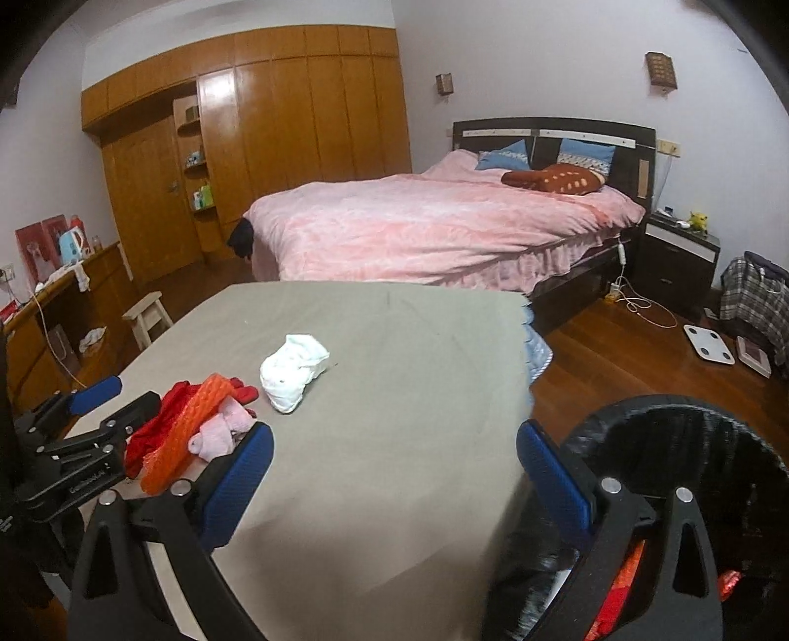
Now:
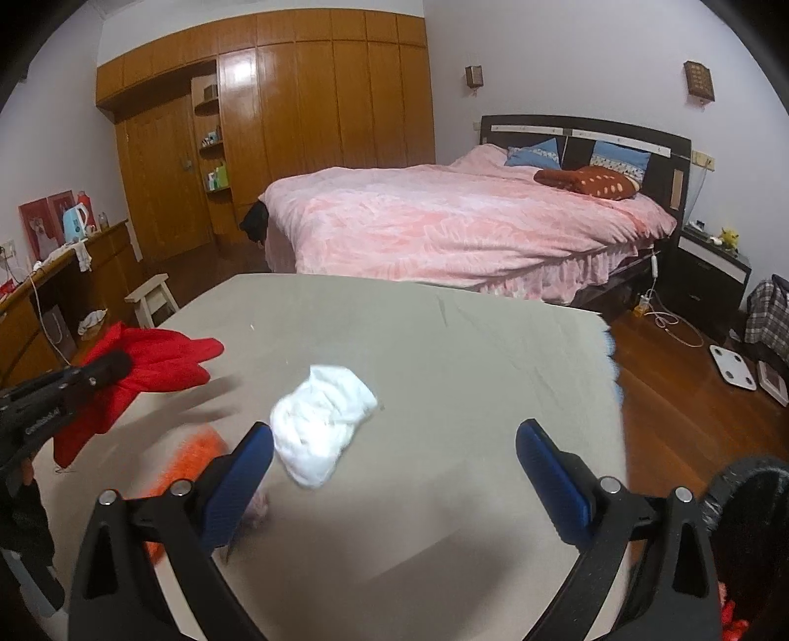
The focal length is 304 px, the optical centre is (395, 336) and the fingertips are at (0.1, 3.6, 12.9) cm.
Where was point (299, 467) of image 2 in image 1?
[277, 396]
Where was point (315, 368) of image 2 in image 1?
[289, 336]
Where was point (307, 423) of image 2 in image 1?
[284, 369]
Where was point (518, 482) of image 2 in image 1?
[430, 407]
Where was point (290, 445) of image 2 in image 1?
[272, 384]
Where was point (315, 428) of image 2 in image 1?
[288, 372]
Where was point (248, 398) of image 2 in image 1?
[244, 369]
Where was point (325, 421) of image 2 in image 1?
[295, 367]
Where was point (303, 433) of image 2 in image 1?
[281, 376]
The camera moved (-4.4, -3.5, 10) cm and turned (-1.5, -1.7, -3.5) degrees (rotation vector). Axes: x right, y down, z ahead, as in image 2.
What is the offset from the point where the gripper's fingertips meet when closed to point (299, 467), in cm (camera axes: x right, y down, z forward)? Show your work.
In image 1: (277, 396)
Lens distortion: too large to triangulate
Estimated depth ≈ 16.1 cm
Right of the camera ≈ -5.7 cm
Down from the camera ≈ 7.8 cm
Offset = (right, down, depth) - fingertips = (-5.7, 7.8, 16.1) - (0.1, 3.6, 12.9) = (-5.8, 4.2, 3.2) cm
Would the fingertips close on that exact spot? no
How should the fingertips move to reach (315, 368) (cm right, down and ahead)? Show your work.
In image 1: (289, 336)
Lens distortion: small
Corrected for the turn = (289, 336) rotated by (1.5, 1.7, 3.5) degrees = (299, 322)
Disparity in y = 322 - 368 = -46 px
Pixels from centre = 322 - 336 = -14 px
Depth = (focal length * move down - pixels from centre * move ahead) / disparity = (304 * (-3.5) - (-14) * 10) / (-46) = (-1064 - (-140)) / (-46) = -924 / (-46) = 20.1 cm
Right of the camera ≈ -5.4 cm
Down from the camera ≈ 2.2 cm
Offset = (right, down, depth) - fingertips = (-5.4, 2.2, 20.1) - (0.1, 3.6, 12.9) = (-5.5, -1.4, 7.2) cm
Would the fingertips close on that exact spot? no
